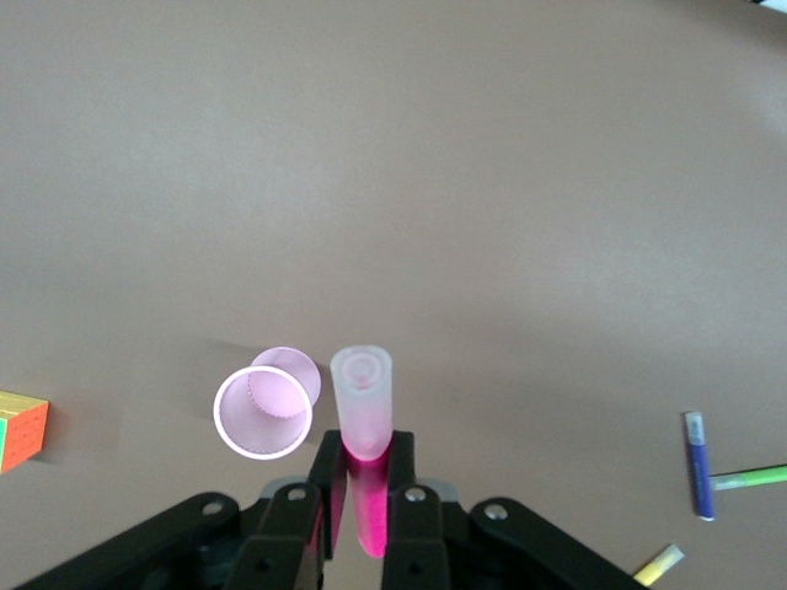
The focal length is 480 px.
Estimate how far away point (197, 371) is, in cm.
52.9
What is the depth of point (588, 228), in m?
0.520
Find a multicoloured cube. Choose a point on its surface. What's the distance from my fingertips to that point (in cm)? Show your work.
Where the fingertips would meet: at (367, 480), depth: about 16.4 cm
Multicoloured cube: at (19, 430), depth: about 49.3 cm
Forward = object depth - fingertip depth = 49.3 - 16.4 = 32.9 cm
Right of the fingertips: about -38.4 cm
Down from the fingertips: about 7.4 cm
Total distance = sqrt(forward^2 + right^2 + down^2) = sqrt(32.9^2 + (-38.4)^2 + 7.4^2) = 51.1 cm
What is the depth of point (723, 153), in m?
0.514
